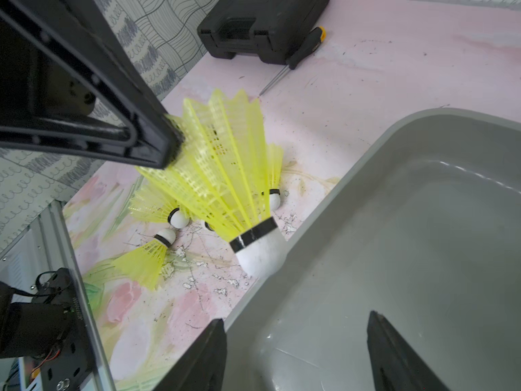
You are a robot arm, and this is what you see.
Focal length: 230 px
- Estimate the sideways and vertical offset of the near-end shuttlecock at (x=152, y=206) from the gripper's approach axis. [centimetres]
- Move 21.6 cm left and 7.2 cm down.
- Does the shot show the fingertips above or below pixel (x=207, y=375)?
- The fingertips appear above pixel (x=207, y=375) in the shot.
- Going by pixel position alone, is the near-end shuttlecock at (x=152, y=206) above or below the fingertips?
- The near-end shuttlecock at (x=152, y=206) appears above the fingertips in the picture.
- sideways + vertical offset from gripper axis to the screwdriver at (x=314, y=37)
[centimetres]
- Go 3.1 cm right and 14.7 cm up.
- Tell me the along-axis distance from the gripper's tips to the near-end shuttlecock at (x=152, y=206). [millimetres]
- 236 mm forward.
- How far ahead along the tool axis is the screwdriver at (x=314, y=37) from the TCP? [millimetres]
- Close to 421 mm.
